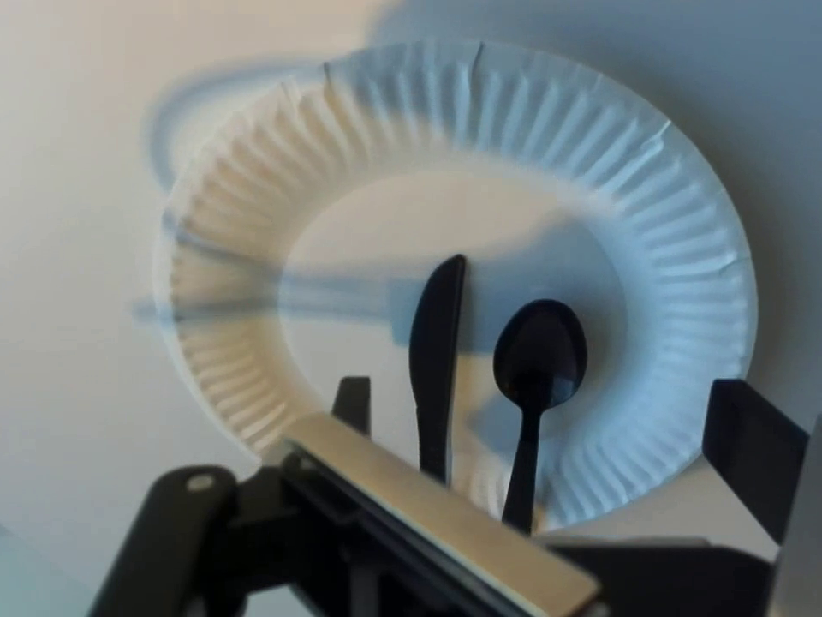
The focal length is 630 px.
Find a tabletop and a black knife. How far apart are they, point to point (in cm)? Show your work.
Tabletop: pixel (26, 258), depth ~ 26.7 cm
Black knife: pixel (436, 369), depth ~ 25.6 cm
Gap across the image ~ 17.9 cm
Depth gap = 26.7 - 25.6 = 1.1 cm
Straight-line distance = sqrt(gap across the image**2 + depth gap**2) = sqrt(17.9**2 + 1.1**2) = 17.9 cm
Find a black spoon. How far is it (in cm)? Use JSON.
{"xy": [539, 356], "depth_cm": 23.9}
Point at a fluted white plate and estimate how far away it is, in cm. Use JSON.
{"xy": [698, 283], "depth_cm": 21.6}
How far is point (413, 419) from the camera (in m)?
0.284
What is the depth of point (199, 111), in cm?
21.7
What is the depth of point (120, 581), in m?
0.079
